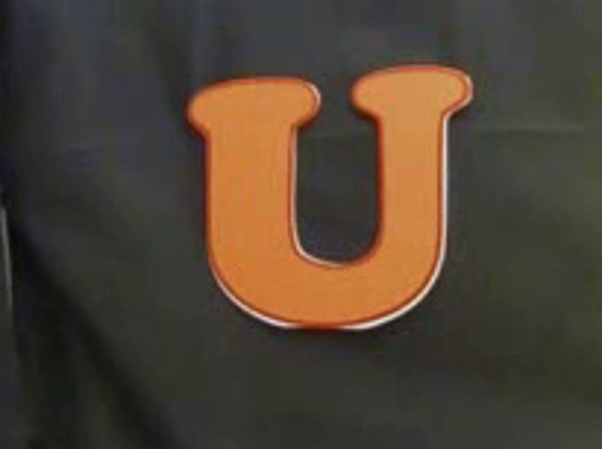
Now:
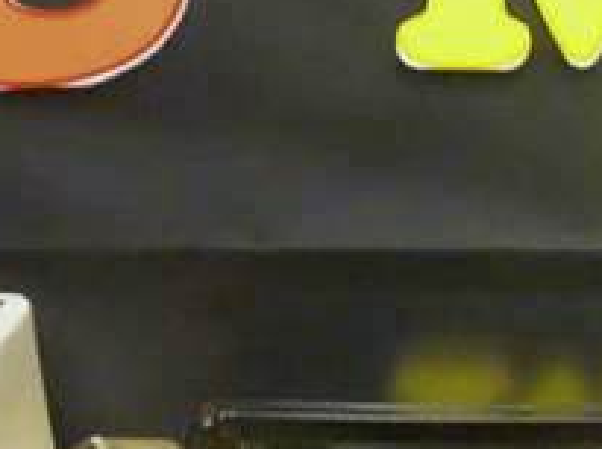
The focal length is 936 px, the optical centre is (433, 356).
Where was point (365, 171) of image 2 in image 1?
[593, 410]
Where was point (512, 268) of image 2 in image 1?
out of view
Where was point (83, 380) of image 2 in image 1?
out of view
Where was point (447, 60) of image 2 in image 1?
out of view
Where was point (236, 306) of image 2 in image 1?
out of view
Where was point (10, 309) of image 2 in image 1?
out of view
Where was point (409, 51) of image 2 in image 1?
out of view
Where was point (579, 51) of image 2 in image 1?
out of view
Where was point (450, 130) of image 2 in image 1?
out of view
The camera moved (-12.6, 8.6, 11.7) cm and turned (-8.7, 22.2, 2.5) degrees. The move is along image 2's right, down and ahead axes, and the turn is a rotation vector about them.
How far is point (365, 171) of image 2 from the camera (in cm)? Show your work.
In image 1: (593, 410)
Lens distortion: too large to triangulate
Depth by eye ≈ 70.2 cm
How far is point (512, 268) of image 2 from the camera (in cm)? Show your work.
In image 1: out of view, so can't triangulate
Depth by eye ≈ 73.0 cm
